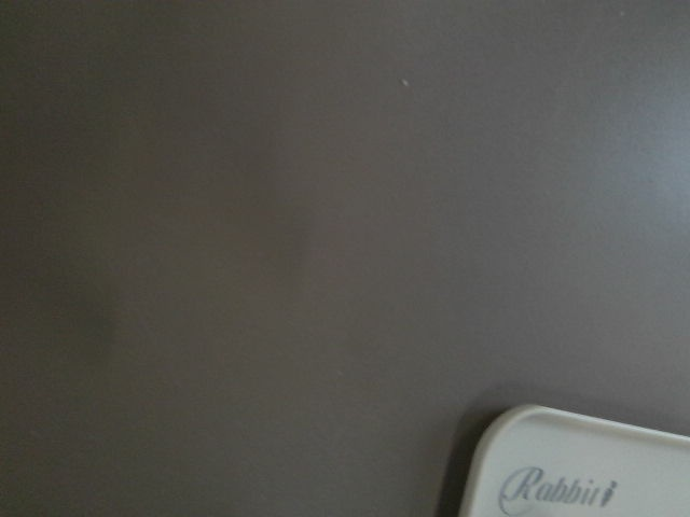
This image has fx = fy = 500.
Operator: What's nearer the camera in this picture, point [249, 422] or point [598, 256]?
Robot: point [249, 422]
Operator: Which of these two is further from the camera: point [498, 494], point [288, 443]?
Robot: point [498, 494]
Operator: Guess how far point [548, 204] is from the lens. Answer in centimetres.
Robot: 25.6 cm
Operator: What is the distance between point [498, 494] and point [598, 256], measured point to point in centimetres?
Robot: 13.7 cm
Operator: How much larger is the depth of point [651, 351] than that of point [116, 274] in centimetres?
Robot: 11.4 cm
Operator: Please give distance of point [548, 204] from point [116, 274]. Answer in centimetres.
Robot: 20.3 cm
